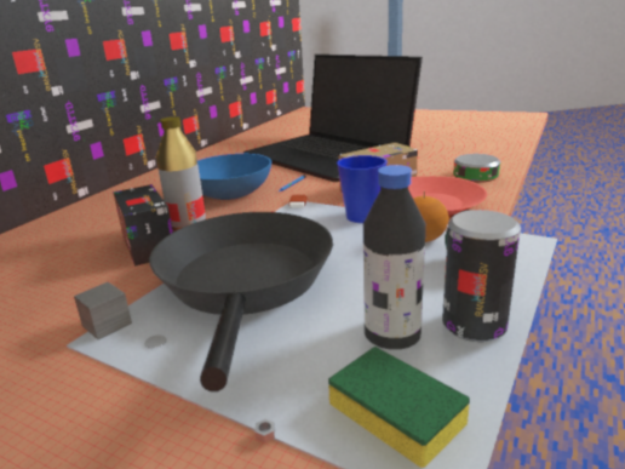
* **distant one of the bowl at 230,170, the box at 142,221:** The bowl.
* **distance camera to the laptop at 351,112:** 1240 millimeters.
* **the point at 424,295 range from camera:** 608 millimeters.
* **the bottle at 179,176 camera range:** 773 millimeters.
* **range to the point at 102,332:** 553 millimeters.
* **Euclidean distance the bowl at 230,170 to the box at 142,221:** 369 millimeters.
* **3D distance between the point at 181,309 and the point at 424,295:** 295 millimeters.
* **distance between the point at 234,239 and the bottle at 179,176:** 133 millimeters.
